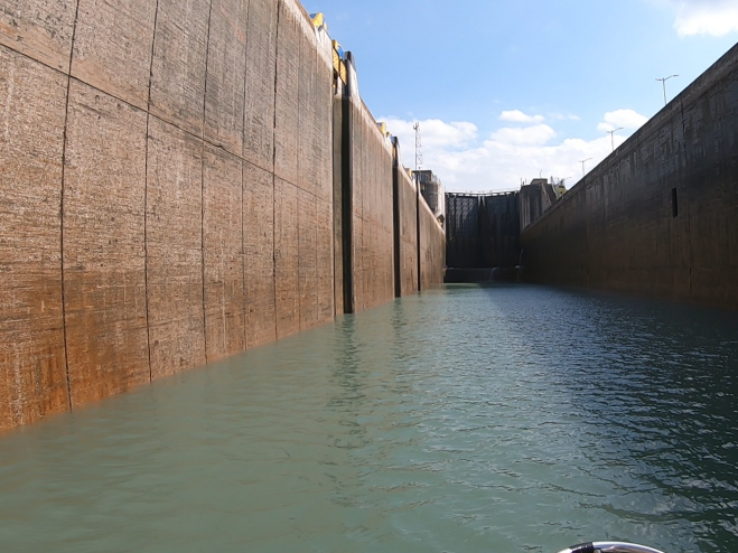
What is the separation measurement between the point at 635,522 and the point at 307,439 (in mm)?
2266

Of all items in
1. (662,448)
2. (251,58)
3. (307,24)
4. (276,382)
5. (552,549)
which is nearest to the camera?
(552,549)

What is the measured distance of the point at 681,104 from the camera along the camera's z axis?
46.2 ft

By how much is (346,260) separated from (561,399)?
10.1 metres

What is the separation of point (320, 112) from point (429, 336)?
19.5 ft

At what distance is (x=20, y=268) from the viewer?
4321mm

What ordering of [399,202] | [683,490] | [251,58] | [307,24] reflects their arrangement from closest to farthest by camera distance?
[683,490] < [251,58] < [307,24] < [399,202]

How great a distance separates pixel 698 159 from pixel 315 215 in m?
9.33

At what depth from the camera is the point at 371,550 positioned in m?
2.52

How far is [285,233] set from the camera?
9.86m

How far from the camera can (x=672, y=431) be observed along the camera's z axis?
3975mm

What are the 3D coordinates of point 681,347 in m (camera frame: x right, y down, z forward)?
(4.38, 1.00, 7.49)

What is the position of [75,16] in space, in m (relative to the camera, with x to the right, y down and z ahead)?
(-2.45, -2.19, 4.92)

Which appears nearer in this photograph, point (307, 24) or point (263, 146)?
point (263, 146)

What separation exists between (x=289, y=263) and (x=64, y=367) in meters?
5.51

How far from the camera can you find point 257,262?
28.2 ft

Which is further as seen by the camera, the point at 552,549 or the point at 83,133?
the point at 83,133

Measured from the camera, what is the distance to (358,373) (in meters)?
6.54

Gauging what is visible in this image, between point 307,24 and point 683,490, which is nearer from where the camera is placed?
point 683,490

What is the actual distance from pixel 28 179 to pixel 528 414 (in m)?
4.31

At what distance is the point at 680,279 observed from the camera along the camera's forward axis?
14.1m

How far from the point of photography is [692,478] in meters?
3.12

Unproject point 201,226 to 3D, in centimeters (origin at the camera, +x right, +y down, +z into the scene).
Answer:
(-203, -61, 702)
